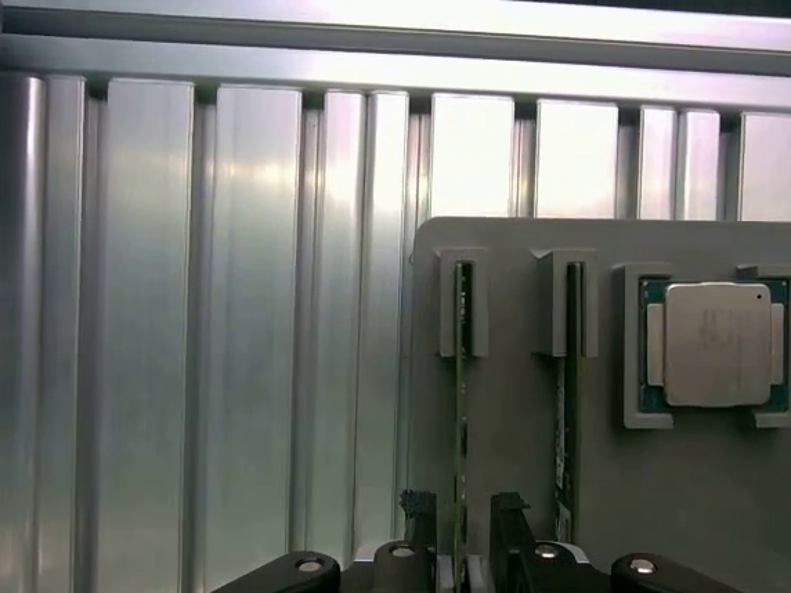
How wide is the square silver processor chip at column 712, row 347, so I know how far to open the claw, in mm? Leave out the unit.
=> 38
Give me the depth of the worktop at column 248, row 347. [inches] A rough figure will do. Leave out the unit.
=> 8
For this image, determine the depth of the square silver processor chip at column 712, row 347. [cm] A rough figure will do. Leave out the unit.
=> 19
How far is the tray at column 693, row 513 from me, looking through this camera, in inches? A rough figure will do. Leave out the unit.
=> 8
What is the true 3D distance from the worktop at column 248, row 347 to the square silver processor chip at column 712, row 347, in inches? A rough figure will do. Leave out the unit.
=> 7
